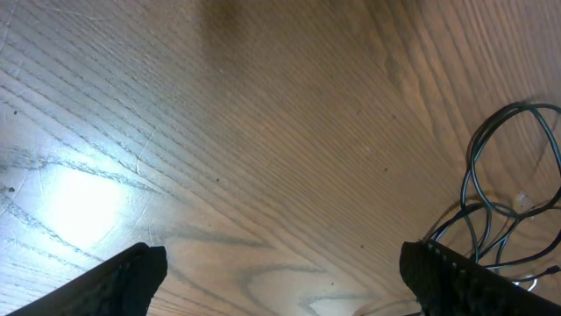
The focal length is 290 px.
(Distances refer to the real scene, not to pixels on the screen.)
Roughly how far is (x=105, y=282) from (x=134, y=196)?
15.1cm

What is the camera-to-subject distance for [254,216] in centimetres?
24.8

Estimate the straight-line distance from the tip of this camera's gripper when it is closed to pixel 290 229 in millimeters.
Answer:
176

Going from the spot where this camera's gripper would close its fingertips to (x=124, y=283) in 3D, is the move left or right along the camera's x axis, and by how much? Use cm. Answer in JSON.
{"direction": "left", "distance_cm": 4.3}

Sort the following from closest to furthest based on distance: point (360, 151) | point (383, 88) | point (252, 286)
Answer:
point (383, 88), point (360, 151), point (252, 286)

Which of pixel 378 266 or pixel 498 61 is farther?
pixel 378 266

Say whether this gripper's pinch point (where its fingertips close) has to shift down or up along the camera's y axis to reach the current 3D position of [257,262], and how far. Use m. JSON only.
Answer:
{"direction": "down", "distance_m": 0.066}

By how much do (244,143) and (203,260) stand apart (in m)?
0.114

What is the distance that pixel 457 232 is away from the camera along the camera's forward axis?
1.190 ft

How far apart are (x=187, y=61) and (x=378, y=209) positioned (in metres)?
0.228

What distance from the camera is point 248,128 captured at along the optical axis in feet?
0.696

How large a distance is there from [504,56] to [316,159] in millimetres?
203

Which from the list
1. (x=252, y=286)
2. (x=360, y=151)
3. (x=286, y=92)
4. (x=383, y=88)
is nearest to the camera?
(x=286, y=92)

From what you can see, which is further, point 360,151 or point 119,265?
point 360,151

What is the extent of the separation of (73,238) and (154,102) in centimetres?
11.9

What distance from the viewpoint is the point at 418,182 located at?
0.977 ft

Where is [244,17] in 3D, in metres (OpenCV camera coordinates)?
(-0.024, -0.089, 0.180)

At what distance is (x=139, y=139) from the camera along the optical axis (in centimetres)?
19.0

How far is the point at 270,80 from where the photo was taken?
202 millimetres

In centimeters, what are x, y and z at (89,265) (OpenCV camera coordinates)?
(-14.9, 8.3, 21.8)

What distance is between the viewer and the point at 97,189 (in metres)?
0.195

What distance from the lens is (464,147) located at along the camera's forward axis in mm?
299

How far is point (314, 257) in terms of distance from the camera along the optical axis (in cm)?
29.5

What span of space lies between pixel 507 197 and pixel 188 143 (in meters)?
0.401

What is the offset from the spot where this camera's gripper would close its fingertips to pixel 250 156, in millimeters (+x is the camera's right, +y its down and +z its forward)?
(-24, -35, 127)

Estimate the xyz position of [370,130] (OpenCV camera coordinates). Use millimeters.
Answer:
(77, -24, 249)

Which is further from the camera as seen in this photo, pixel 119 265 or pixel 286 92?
pixel 286 92
